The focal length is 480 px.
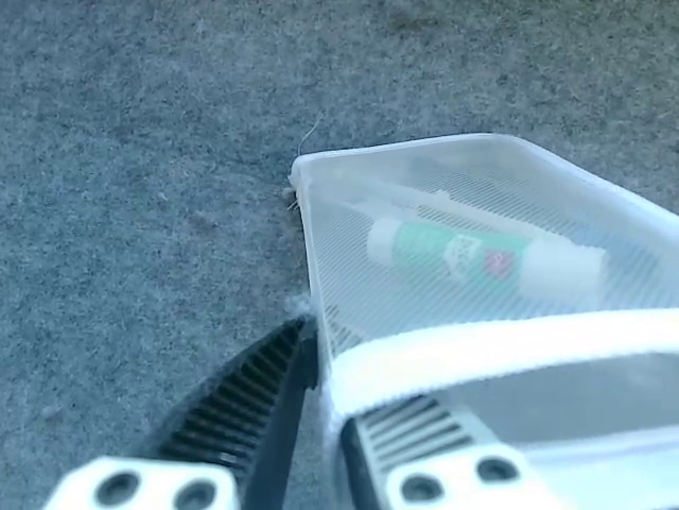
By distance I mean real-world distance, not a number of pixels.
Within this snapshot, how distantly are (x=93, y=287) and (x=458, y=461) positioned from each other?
27.3cm

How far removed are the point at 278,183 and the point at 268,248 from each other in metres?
0.041

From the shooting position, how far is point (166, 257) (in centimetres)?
29.3

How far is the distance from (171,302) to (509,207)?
0.203 m

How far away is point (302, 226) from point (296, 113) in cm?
7.5

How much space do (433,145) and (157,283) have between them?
0.188 meters

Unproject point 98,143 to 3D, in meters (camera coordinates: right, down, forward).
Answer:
(-0.154, -0.074, 0.309)

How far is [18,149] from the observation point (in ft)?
1.020

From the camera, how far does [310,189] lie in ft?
0.940

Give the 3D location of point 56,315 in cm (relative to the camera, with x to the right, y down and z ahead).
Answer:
(-16.9, 3.3, 29.0)

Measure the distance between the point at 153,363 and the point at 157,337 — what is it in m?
0.015

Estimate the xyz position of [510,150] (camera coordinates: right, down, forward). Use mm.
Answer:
(105, -67, 293)

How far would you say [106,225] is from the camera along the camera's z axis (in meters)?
0.298

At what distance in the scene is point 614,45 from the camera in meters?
0.307

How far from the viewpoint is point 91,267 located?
11.58 inches

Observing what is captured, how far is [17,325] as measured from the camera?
0.290 meters

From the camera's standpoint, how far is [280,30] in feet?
1.048

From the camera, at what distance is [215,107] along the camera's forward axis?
0.310 metres
